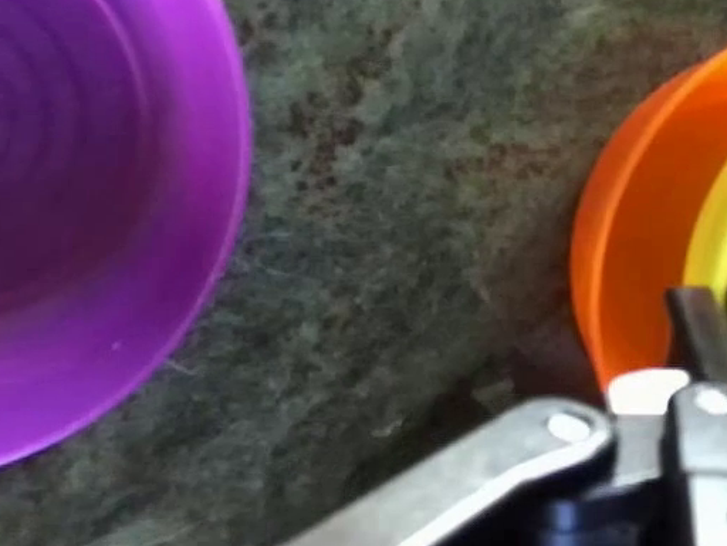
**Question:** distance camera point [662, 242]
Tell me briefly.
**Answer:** Close to 8.6 in.

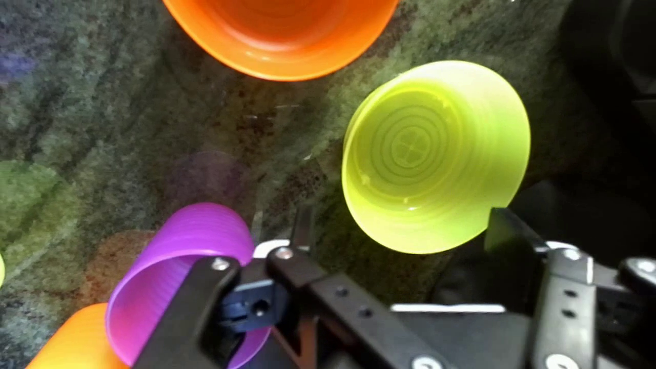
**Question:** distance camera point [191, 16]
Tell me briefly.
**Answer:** Close to 7.0 in.

